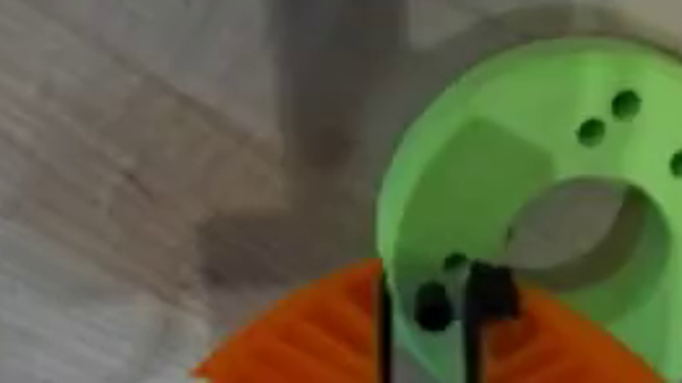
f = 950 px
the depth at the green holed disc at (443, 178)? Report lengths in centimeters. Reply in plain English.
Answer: From the viewpoint of this photo, the green holed disc at (443, 178) is 20.1 cm away.
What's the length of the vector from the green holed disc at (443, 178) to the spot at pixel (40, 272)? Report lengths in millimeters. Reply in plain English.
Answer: As the crow flies, the green holed disc at (443, 178) to the spot at pixel (40, 272) is 93 mm.
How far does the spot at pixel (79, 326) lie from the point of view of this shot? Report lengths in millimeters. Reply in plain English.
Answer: In camera coordinates, the spot at pixel (79, 326) has a depth of 225 mm.
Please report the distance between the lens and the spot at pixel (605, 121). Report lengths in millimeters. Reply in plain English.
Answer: The spot at pixel (605, 121) has a depth from the camera of 190 mm.
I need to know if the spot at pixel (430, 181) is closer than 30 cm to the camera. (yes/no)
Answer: yes
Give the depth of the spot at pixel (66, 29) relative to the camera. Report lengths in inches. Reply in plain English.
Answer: Along the camera's viewing axis, the spot at pixel (66, 29) is 7.9 in out.
